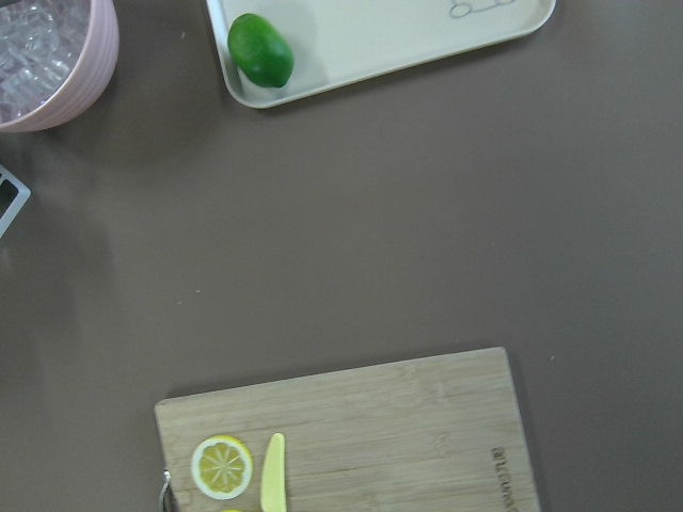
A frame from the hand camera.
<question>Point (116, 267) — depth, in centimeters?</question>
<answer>49.5 centimeters</answer>
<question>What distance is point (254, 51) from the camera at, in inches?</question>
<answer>16.9 inches</answer>
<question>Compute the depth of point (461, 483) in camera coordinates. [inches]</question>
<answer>17.0 inches</answer>
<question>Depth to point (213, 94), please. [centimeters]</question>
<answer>48.3 centimeters</answer>
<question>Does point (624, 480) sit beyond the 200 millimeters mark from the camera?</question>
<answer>yes</answer>
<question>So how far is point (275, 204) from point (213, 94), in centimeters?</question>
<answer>12.5 centimeters</answer>
